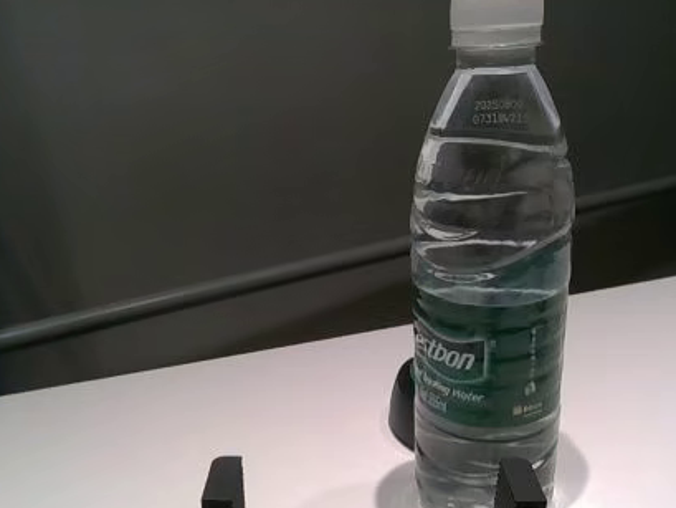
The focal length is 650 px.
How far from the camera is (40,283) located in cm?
84.3

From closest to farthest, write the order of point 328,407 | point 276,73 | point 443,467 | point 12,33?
point 443,467 < point 328,407 < point 12,33 < point 276,73

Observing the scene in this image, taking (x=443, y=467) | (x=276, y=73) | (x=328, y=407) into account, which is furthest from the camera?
(x=276, y=73)

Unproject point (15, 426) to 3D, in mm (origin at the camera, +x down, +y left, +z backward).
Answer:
(110, 207, -406)

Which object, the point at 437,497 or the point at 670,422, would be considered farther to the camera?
the point at 670,422

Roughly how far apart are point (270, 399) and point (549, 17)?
87.5 cm

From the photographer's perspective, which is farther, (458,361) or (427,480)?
(427,480)

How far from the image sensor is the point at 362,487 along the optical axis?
32.6 cm

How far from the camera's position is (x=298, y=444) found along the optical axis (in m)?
0.367

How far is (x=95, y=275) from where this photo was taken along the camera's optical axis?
2.840 ft

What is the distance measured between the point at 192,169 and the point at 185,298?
202 mm

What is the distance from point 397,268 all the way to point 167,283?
0.372 meters

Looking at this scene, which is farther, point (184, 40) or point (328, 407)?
point (184, 40)

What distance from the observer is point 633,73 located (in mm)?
1151

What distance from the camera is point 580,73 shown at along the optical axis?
1.102 meters

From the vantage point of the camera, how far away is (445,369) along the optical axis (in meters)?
0.257

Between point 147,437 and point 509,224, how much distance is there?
26.3 centimetres

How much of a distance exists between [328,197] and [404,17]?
0.277m

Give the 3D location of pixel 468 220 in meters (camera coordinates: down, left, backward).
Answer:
(-0.012, -0.047, -0.233)

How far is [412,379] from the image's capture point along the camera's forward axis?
1.187 feet

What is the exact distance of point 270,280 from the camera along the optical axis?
30.32 inches

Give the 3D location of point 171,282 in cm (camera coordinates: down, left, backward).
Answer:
(4.0, 23.5, -91.0)

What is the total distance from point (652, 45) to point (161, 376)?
1.064 m
